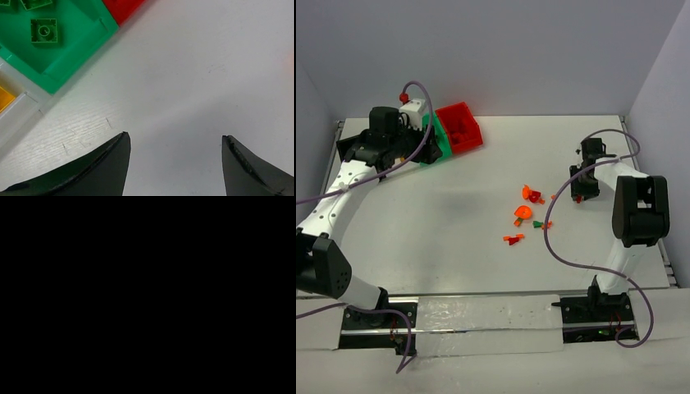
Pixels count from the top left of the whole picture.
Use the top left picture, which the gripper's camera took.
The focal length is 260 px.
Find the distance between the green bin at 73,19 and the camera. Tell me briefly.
352 millimetres from the camera.
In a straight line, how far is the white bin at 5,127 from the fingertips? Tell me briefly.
About 248 millimetres straight-line.
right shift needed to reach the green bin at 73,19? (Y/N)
N
